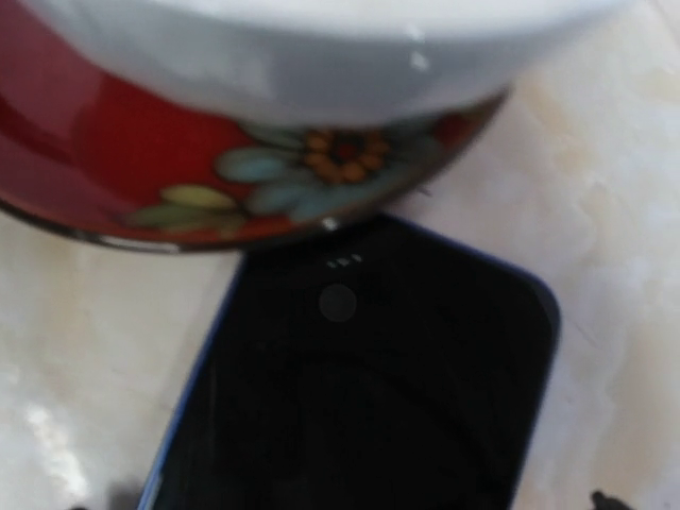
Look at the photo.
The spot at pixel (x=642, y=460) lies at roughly 0.118 metres from the camera.
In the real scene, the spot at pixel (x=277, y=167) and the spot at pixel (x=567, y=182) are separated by 0.074 metres, point to point.
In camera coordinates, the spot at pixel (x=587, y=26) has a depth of 0.144 metres.
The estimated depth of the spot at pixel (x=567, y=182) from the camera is 0.131 metres.
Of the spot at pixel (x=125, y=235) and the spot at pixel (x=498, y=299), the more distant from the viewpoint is the spot at pixel (x=498, y=299).
